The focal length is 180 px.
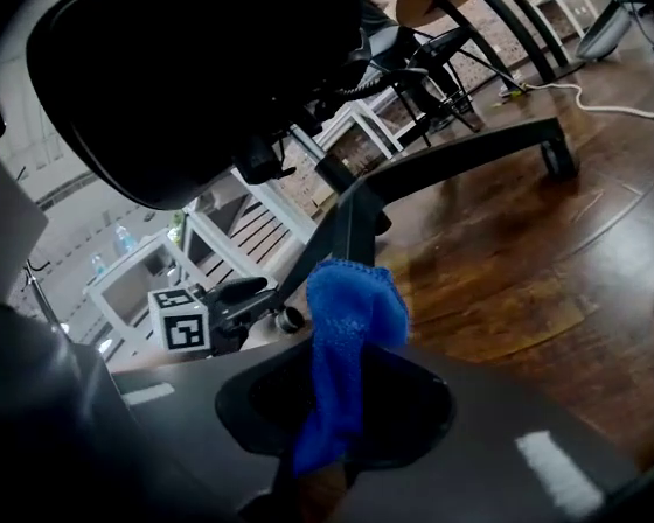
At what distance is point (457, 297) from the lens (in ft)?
0.600

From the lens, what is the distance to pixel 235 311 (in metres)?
0.257

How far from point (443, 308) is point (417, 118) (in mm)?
2293

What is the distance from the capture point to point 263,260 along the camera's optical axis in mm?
2690

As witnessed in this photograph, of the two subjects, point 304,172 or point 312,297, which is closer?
point 312,297

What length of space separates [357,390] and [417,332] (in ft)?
0.471

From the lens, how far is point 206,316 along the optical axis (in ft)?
0.698

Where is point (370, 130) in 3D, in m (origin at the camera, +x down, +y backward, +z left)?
(-1.514, -1.695, -0.492)

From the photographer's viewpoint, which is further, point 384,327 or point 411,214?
point 411,214

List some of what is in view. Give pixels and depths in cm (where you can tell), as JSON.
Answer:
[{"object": "caster", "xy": [557, 164]}, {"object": "central column", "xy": [334, 172], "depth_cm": 38.3}, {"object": "blue cloth", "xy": [353, 305], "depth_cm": 9.6}]

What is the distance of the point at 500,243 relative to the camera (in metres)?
0.171

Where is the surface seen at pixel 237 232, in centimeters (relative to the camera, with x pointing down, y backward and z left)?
(-43.0, -257.9, 139.0)

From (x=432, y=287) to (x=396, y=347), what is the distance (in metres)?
0.181

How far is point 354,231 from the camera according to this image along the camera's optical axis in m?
0.228

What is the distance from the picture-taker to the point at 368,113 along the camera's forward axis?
1.499m

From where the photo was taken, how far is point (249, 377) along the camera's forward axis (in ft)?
0.189

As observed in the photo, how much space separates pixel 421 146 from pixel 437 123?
30.3 centimetres
